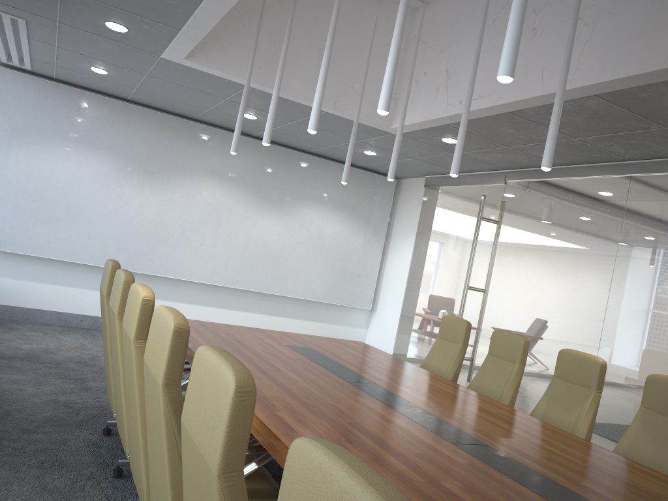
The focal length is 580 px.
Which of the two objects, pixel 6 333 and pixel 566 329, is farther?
pixel 6 333

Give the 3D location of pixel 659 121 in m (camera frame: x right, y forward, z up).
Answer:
(2.87, 5.09, 1.14)

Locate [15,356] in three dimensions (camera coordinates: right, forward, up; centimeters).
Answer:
(-355, 644, -118)

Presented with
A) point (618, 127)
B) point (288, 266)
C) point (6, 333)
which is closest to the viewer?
point (618, 127)

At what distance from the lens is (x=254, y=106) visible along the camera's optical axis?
7.52 m

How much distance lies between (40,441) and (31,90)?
561 centimetres

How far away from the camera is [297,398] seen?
343 centimetres

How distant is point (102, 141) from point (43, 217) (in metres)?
1.38

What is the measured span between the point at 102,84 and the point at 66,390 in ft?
14.5

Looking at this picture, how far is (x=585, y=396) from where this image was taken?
451 centimetres

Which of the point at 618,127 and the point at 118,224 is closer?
the point at 618,127

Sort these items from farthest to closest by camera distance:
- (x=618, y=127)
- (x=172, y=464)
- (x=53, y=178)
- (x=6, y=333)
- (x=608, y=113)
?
(x=53, y=178) → (x=6, y=333) → (x=618, y=127) → (x=608, y=113) → (x=172, y=464)

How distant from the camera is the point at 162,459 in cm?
225

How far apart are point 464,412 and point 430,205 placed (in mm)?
6279

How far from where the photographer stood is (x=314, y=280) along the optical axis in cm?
1019

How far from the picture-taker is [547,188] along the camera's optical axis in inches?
300

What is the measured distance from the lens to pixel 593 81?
14.9 ft

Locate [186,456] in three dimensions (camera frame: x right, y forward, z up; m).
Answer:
(-0.46, 1.80, -0.64)

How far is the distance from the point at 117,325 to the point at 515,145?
5082 millimetres

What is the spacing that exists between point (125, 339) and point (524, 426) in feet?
8.59

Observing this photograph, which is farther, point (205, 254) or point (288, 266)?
point (288, 266)

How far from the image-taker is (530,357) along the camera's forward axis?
24.2ft

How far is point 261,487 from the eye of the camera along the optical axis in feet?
10.4
